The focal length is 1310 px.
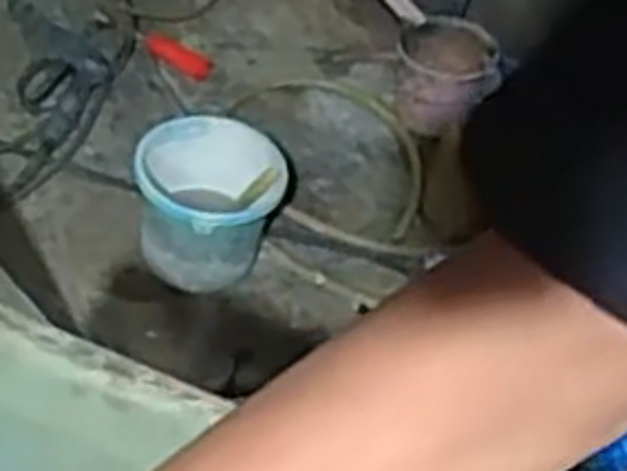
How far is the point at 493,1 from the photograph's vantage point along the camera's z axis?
6.251 ft

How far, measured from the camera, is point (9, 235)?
1.745 m

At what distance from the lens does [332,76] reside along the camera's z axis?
206.7 centimetres

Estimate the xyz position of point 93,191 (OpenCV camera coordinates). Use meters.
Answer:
(-0.308, -0.062, 1.826)

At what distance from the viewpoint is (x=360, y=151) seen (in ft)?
6.445

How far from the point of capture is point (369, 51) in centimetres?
213.1

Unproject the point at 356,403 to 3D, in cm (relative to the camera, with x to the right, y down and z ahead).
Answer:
(1.3, 5.2, 41.4)

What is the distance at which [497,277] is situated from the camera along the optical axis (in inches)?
16.38

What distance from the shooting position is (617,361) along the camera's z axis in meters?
0.408

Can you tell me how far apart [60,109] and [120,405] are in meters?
1.379

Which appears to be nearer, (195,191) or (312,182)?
(195,191)

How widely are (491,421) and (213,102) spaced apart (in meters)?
1.614

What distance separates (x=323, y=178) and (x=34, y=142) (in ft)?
1.379

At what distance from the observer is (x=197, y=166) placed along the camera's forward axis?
1.709 meters

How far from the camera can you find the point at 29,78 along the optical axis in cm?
194.2

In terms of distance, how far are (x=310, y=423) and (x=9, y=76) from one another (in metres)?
1.616

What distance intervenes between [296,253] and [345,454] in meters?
1.375

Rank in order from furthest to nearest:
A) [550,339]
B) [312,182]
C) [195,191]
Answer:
[312,182], [195,191], [550,339]

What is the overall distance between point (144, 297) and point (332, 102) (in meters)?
0.496

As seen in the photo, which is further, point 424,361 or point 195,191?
point 195,191

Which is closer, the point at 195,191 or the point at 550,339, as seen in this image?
the point at 550,339

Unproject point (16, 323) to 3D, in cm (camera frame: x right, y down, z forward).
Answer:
(-13.5, 4.0, 59.0)

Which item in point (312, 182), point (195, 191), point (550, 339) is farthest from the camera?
point (312, 182)
